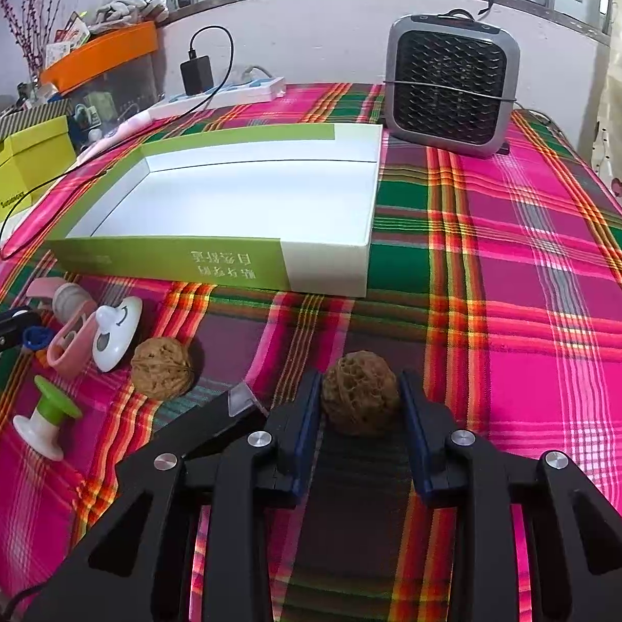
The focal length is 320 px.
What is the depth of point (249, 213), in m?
0.200
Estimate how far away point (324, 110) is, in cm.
34.6
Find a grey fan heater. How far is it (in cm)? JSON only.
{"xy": [452, 83], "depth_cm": 21.0}
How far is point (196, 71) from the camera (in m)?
0.361
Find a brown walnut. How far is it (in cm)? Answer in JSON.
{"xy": [359, 396], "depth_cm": 10.1}
